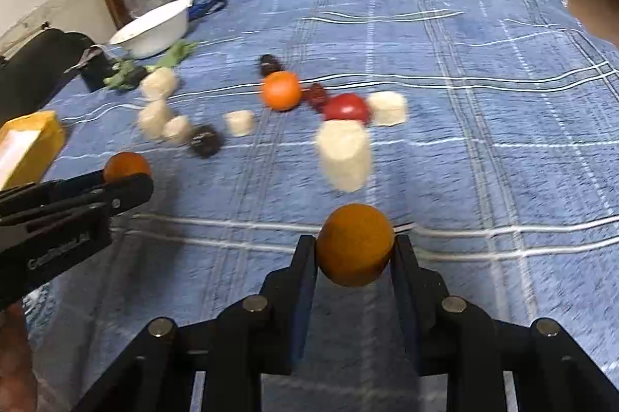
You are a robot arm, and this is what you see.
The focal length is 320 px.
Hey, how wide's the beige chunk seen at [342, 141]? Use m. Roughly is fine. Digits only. 0.03
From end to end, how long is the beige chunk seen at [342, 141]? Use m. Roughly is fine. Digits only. 0.04
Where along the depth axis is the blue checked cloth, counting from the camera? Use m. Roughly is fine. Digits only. 0.17
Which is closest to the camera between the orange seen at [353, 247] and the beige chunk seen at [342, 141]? orange
